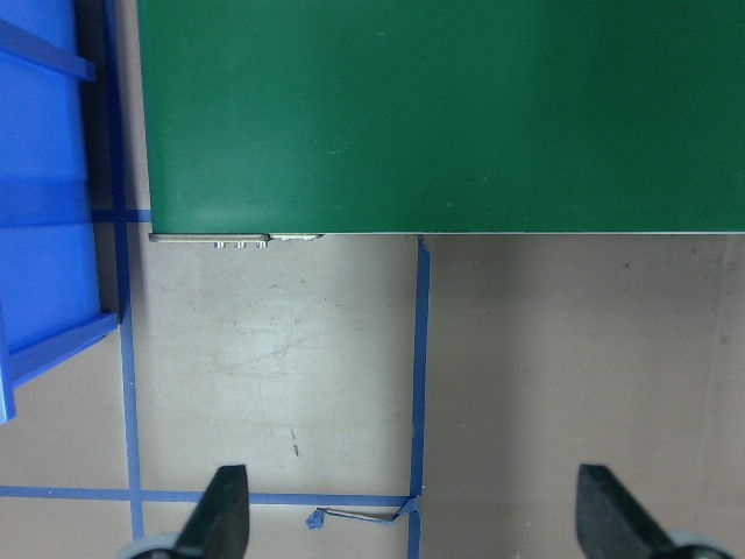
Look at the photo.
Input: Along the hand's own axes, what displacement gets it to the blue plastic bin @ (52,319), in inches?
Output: left 9.2, up 0.3, forward 8.1
